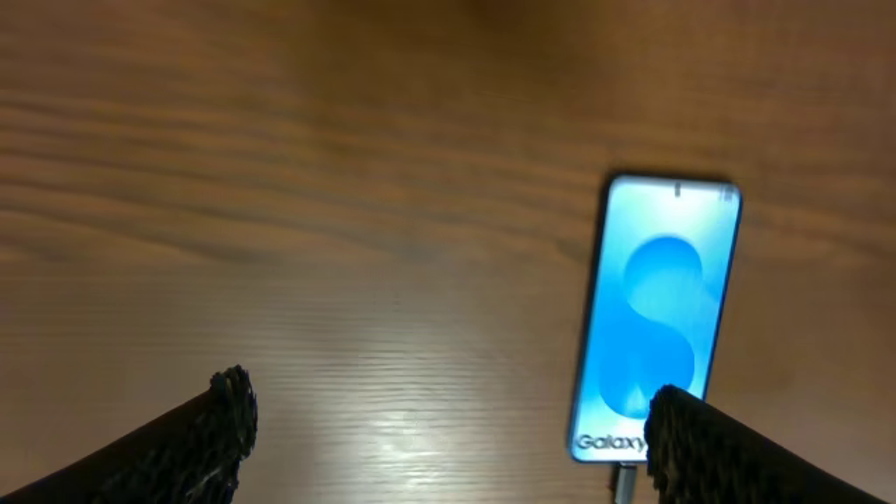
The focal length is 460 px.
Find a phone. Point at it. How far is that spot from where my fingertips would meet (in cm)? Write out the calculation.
Where the fingertips would meet: pixel (447, 413), depth ≈ 9.5 cm
Phone: pixel (667, 230), depth ≈ 23.0 cm
Forward = object depth - fingertip depth = 23.0 - 9.5 = 13.5 cm
Right of the fingertips ≈ 11.0 cm
Down from the fingertips ≈ -4.5 cm
Total distance = √(forward² + right² + down²) = √(13.5² + 11.0² + (-4.5)²) = 18.0 cm
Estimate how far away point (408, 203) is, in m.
0.218
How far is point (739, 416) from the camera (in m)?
0.269
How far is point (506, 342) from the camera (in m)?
0.239
